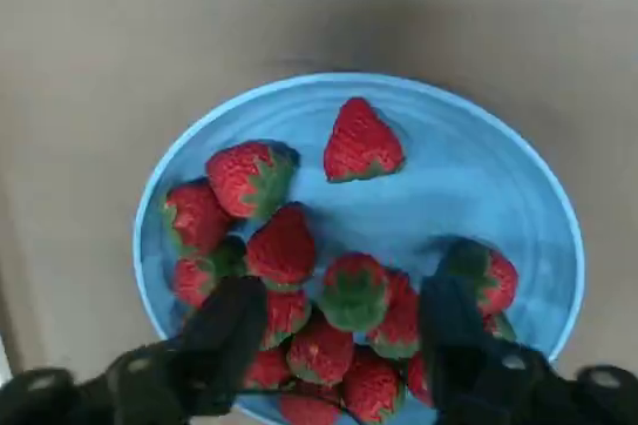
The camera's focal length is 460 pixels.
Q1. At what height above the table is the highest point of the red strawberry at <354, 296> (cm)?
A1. 4.0 centimetres

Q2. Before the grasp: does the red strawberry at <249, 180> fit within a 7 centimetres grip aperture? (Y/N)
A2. Y

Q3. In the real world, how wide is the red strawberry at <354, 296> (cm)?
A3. 2.9 centimetres

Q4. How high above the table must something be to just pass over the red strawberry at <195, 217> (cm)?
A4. 3.7 centimetres

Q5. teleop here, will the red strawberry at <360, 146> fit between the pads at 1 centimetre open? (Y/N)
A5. N

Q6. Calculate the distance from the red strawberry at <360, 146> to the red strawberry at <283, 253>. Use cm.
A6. 6.1 centimetres

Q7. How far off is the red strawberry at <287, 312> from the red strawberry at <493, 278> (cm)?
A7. 9.2 centimetres

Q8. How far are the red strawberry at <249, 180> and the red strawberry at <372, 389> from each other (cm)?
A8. 12.3 centimetres

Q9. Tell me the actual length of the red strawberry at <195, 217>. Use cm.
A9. 2.9 centimetres

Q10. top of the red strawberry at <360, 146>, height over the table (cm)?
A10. 3.4 centimetres

